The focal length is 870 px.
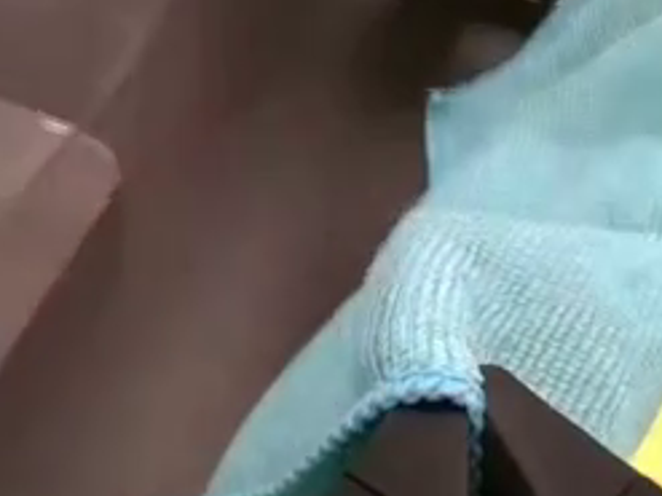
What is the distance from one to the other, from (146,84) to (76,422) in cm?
19.5

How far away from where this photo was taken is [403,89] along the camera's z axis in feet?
1.599

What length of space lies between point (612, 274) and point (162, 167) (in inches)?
11.10

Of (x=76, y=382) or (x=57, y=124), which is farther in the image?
(x=57, y=124)

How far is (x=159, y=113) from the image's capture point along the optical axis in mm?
411

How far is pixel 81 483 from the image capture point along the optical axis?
27.1cm

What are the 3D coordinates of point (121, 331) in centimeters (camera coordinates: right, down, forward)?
(-7.5, 3.0, 31.8)

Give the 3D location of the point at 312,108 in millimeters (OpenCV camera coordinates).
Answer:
(-9, -71, 449)

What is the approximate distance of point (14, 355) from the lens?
299 millimetres

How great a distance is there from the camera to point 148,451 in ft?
0.937

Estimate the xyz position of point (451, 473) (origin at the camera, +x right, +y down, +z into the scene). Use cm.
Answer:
(1.1, 2.0, 7.5)

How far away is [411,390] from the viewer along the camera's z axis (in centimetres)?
9.4

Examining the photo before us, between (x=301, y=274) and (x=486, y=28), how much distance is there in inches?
11.28

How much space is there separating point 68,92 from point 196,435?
0.186m

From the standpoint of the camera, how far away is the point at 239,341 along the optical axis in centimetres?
32.8

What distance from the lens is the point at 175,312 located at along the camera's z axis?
330 millimetres

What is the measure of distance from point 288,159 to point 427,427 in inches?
13.24

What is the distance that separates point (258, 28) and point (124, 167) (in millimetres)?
150

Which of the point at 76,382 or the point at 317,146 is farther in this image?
the point at 317,146

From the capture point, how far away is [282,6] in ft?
1.691
